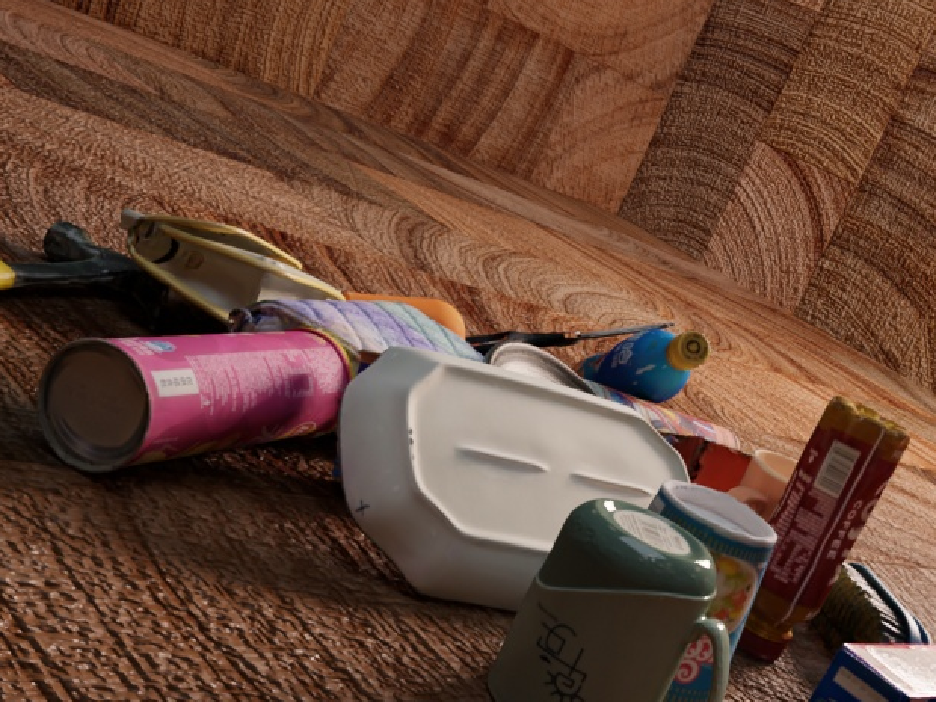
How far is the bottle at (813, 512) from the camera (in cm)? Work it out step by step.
Opposite edges: (875, 411), (746, 654)
Physical span across the line of sight ≈ 17.7 cm
Span in pixels = sqrt((875 - 746)^2 + (654 - 411)^2) = 275 px
Focal length ≈ 1390 px
Depth = focal length * physical span / span in pixels = 1390 * 17.7 / 275 = 89.5 cm
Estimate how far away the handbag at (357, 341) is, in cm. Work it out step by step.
Opposite edges: (235, 331), (466, 339)
Physical span across the line of sight ≈ 16.5 cm
Span in pixels = sqrt((466 - 235)^2 + (339 - 331)^2) = 231 px
Depth = focal length * physical span / span in pixels = 1390 * 16.5 / 231 = 99.3 cm
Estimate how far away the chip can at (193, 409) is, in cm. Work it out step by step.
Opposite edges: (37, 407), (342, 395)
Physical span across the line of sight ≈ 17.6 cm
Span in pixels = sqrt((342 - 37)^2 + (407 - 395)^2) = 305 px
Depth = focal length * physical span / span in pixels = 1390 * 17.6 / 305 = 80.2 cm
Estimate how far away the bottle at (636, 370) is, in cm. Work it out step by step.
Opposite edges: (587, 357), (696, 368)
Physical span across the line of sight ≈ 9.6 cm
Span in pixels = sqrt((696 - 587)^2 + (368 - 357)^2) = 110 px
Depth = focal length * physical span / span in pixels = 1390 * 9.6 / 110 = 121.3 cm
